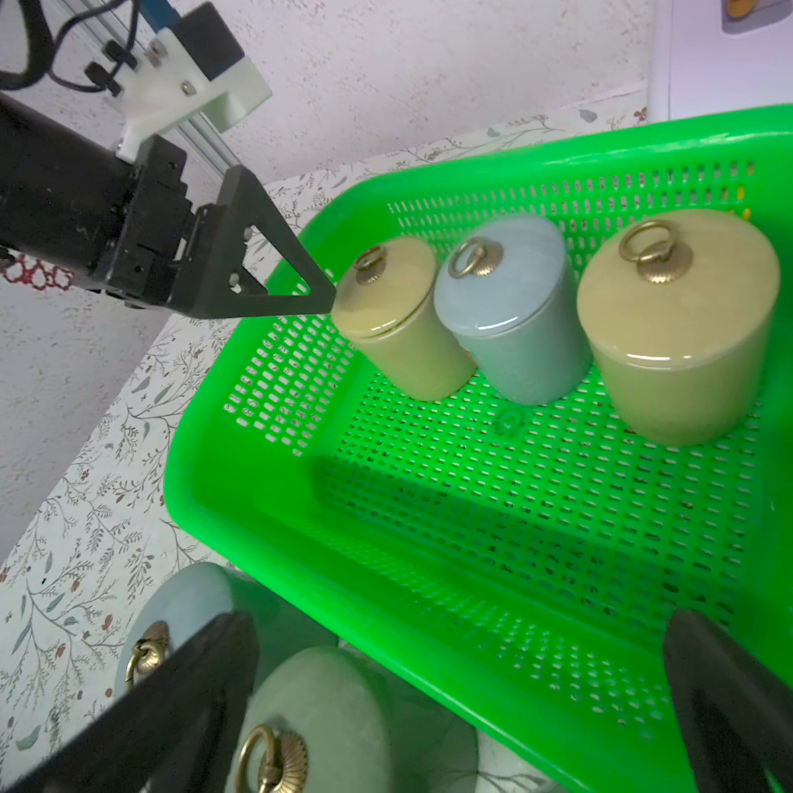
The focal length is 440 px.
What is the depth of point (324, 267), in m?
0.366
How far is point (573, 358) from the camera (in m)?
0.268
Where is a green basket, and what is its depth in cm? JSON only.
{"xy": [493, 538], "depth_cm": 27.1}
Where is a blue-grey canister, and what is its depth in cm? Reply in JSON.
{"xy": [506, 279], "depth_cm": 23.6}
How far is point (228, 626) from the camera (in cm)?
8.7
